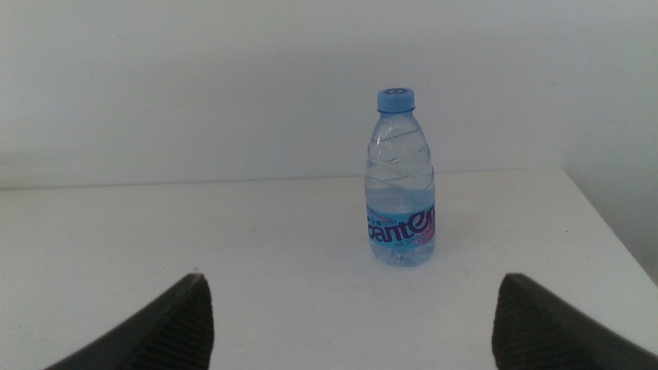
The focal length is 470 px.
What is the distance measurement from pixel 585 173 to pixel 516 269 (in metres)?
0.26

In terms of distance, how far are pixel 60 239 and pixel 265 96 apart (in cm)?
30.5

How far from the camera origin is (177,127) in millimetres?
662

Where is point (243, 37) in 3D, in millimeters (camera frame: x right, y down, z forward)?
(-107, -186, 591)

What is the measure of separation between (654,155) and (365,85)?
14.56 inches

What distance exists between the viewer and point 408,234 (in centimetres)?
41.7

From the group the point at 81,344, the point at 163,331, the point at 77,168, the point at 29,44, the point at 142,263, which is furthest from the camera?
the point at 77,168

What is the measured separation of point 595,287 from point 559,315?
352 millimetres

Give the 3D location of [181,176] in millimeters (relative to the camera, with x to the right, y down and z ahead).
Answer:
(-221, -12, 698)

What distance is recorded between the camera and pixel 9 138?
2.324 ft

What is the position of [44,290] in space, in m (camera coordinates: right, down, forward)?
(-0.281, 0.104, 0.463)

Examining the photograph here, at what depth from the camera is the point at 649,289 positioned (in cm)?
38.1

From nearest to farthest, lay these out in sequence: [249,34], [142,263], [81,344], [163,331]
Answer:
[163,331], [81,344], [142,263], [249,34]

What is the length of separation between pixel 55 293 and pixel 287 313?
23.9 centimetres

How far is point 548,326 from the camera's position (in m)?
0.09

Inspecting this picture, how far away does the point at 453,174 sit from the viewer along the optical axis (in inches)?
24.60

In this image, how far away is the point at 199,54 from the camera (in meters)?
0.61

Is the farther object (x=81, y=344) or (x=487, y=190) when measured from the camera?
(x=487, y=190)

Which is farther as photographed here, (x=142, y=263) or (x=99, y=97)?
(x=99, y=97)

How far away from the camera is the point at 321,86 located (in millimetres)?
605

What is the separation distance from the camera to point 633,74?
1.787 feet

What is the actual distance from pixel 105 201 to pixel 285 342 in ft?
1.34

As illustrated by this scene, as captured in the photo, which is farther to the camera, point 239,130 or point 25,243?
point 239,130
